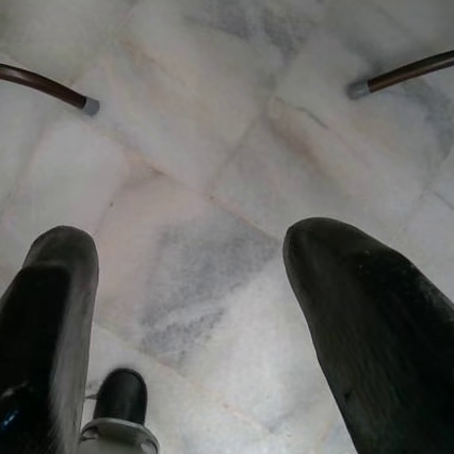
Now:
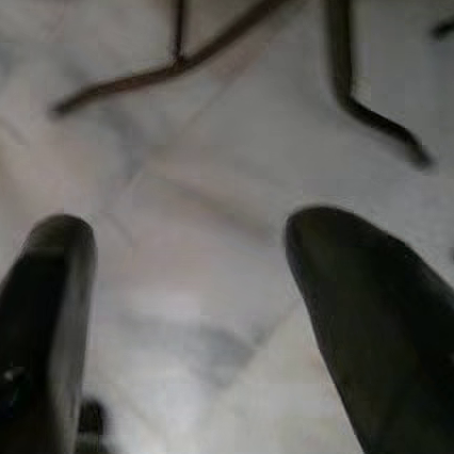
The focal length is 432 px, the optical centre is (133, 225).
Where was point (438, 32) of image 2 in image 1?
out of view
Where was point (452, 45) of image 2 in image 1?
out of view
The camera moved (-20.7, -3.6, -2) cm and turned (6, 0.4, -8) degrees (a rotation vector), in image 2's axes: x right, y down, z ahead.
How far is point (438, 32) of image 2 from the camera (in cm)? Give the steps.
In image 1: out of view, so can't triangulate
Depth by eye ≈ 86.7 cm
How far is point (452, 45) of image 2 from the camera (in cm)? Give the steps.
In image 1: out of view, so can't triangulate
Depth by eye ≈ 86.2 cm
